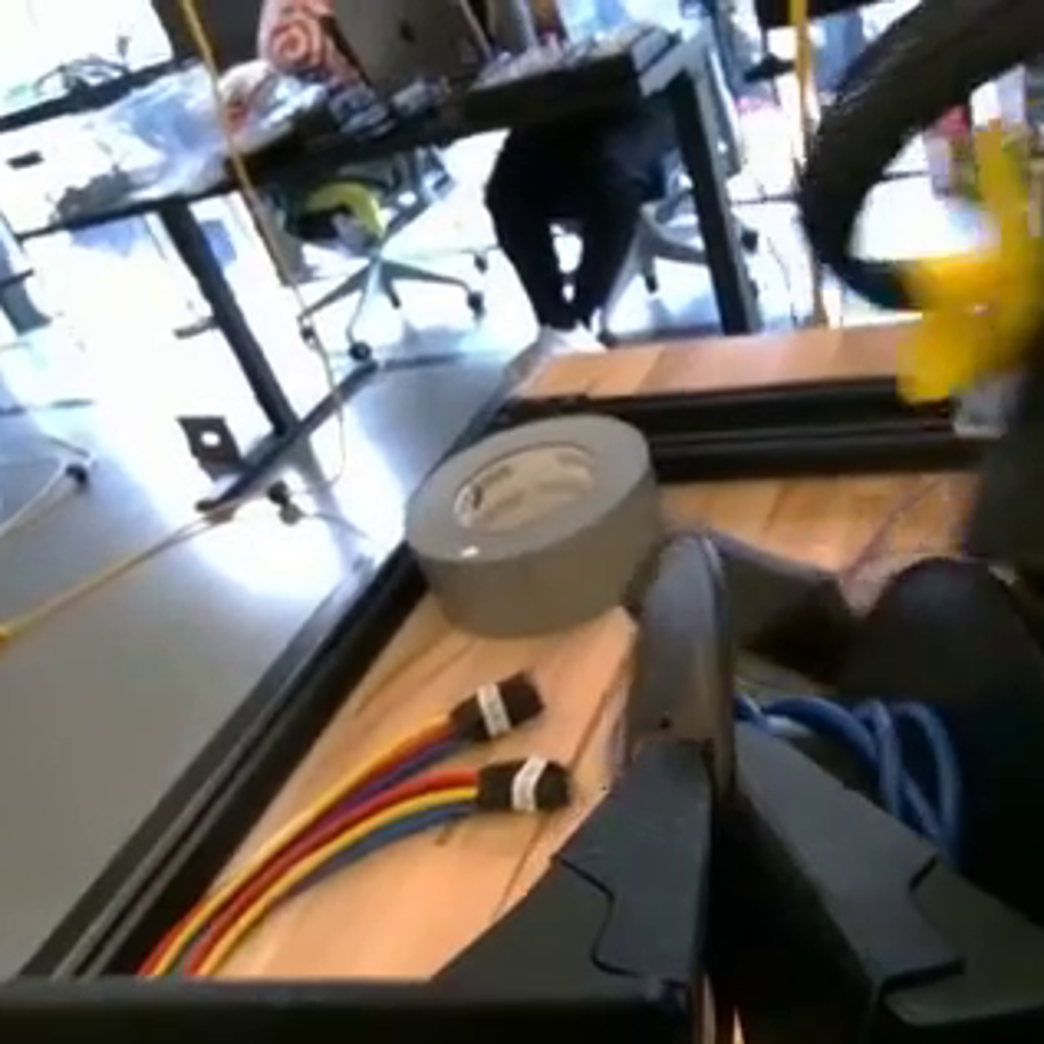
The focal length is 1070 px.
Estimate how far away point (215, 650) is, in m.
2.248
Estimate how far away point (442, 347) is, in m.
3.439
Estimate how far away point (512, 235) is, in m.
2.869
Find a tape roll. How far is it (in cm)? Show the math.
Position in the image: (531, 522)
Opposite edges: (418, 561), (657, 496)
Size in the image = √((657 - 418)² + (561 - 496)²) = 248 px
Real size ≈ 12.7 cm
Distance from the camera = focal length × real size / size in the image = 1070 × 12.7 / 248 = 54.8 cm
